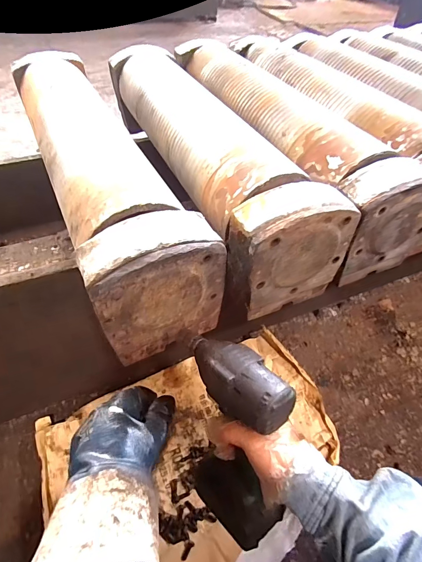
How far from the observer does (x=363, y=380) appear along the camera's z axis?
91.0cm

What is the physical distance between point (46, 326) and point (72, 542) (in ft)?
1.422

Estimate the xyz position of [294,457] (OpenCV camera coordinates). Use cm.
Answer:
(8.5, 18.0, 34.7)

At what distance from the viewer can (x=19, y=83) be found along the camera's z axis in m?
0.756

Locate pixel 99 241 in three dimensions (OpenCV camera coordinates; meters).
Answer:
(-0.123, -0.044, 0.375)

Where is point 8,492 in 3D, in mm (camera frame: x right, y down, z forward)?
(-419, 438, 704)

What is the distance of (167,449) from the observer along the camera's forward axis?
751 mm

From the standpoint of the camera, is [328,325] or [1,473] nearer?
[1,473]

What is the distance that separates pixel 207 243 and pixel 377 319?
2.839ft

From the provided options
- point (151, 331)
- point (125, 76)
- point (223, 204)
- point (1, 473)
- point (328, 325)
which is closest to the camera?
point (151, 331)

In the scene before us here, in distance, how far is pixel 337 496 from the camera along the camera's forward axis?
1.033 feet

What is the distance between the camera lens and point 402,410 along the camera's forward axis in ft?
2.830

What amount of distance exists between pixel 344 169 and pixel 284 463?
406mm

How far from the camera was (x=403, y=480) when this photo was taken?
12.83 inches

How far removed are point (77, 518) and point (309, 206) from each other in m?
0.395

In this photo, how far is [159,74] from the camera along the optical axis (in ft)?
2.471

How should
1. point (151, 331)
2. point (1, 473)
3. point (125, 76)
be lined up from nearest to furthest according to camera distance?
point (151, 331) < point (1, 473) < point (125, 76)

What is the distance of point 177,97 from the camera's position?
0.699 meters

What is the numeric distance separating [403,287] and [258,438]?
3.370 ft

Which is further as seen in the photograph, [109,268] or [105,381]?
[105,381]

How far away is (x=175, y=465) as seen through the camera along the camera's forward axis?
0.737 m

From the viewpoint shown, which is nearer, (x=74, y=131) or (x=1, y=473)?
(x=74, y=131)

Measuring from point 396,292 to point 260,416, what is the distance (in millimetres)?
1006
